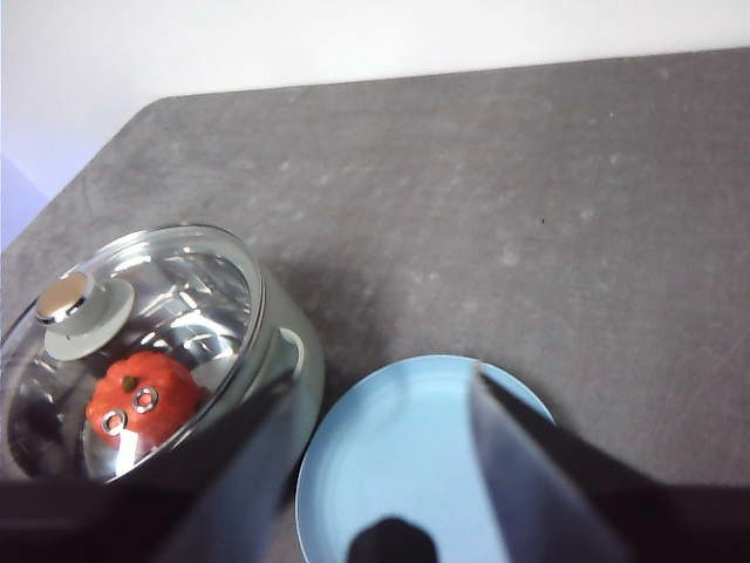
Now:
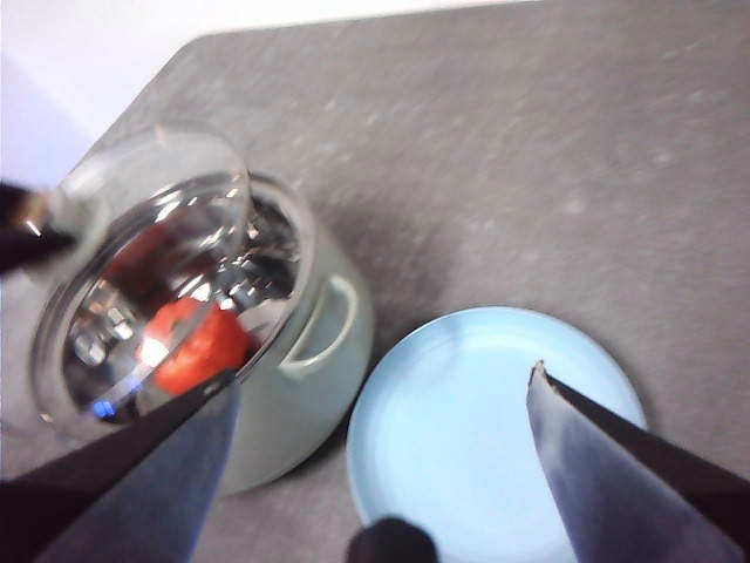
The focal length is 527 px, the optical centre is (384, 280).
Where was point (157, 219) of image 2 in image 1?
[111, 276]
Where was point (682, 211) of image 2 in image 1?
[603, 262]
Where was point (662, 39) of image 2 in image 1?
[583, 108]
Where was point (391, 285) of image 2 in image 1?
[342, 336]
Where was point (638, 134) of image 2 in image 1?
[563, 193]
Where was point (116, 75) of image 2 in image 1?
[75, 135]
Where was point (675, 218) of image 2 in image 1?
[597, 269]
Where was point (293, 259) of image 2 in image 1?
[245, 313]
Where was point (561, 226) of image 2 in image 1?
[498, 278]
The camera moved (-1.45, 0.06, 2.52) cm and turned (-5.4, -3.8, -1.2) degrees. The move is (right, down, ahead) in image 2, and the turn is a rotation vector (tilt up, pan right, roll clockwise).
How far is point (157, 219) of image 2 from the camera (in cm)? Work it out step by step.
In image 1: (111, 276)
Lens distortion: small
Corrected for the turn = (111, 276) rotated by (5.4, 3.8, 1.2) degrees = (153, 222)
Disparity in x = 153 − 157 = -4 px, too small to triangulate
Estimated depth ≈ 45.5 cm
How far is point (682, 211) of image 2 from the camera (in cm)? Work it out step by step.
In image 1: (603, 262)
Lens distortion: small
Corrected for the turn = (603, 262) rotated by (5.4, 3.8, 1.2) degrees = (648, 216)
Disparity in x = 648 − 682 = -34 px
Pixels from centre = 648 − 384 = 264 px
Depth = (focal length × move right − pixels from centre × move ahead) / disparity = (527 × (-1.45) − 264 × 2.52) / (-34) = (-764.15 − 665.28) / (-34) = -1429.43 / (-34) = 42.0 cm
